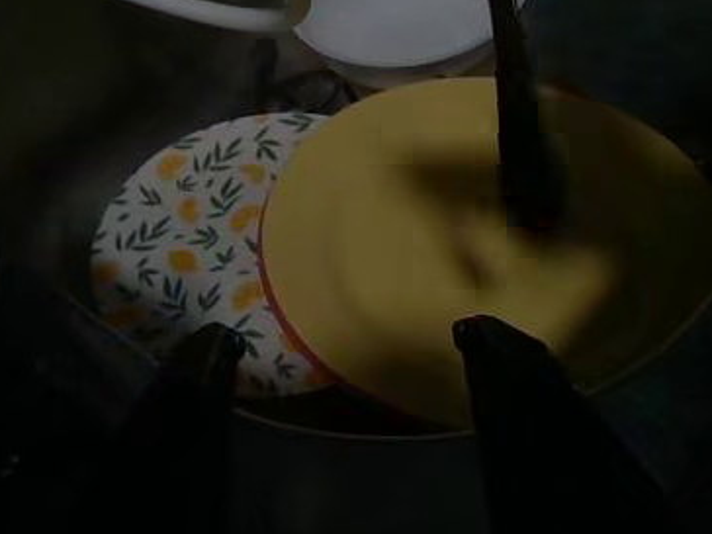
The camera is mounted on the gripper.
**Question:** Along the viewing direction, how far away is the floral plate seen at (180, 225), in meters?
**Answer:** It's roughly 0.411 meters from the lens.

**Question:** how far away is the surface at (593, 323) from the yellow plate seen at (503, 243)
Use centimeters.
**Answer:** My estimate is 5.9 centimeters.

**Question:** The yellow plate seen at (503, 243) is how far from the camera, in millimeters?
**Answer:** The yellow plate seen at (503, 243) sits about 371 millimeters away.

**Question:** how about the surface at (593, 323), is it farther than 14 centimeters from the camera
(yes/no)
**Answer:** yes

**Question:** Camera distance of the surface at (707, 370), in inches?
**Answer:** It's roughly 6.3 inches from the lens.

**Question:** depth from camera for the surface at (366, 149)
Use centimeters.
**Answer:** Its depth is about 40.9 centimeters.

